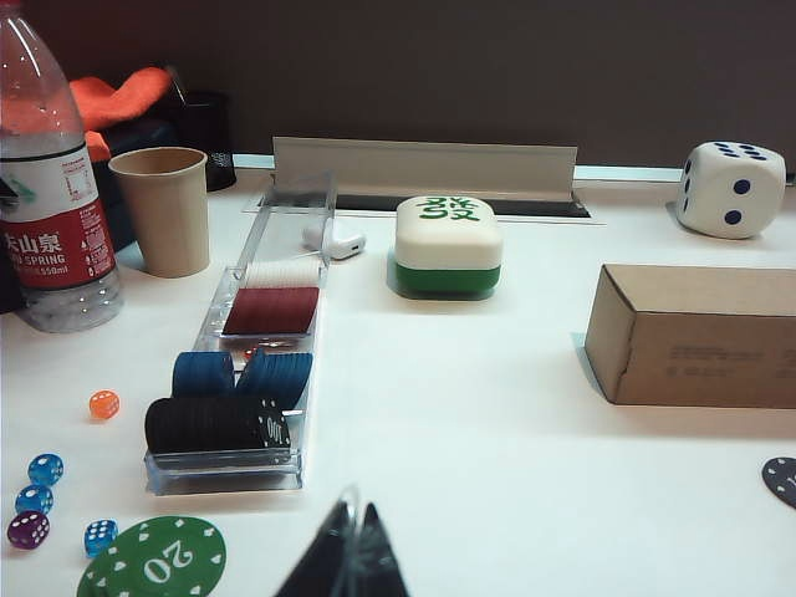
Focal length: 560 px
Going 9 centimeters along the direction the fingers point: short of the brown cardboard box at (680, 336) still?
yes
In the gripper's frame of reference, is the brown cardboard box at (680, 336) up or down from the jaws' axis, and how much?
down by 10.0 centimeters
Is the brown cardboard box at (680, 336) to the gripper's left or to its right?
right
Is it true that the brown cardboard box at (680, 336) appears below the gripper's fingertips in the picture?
no
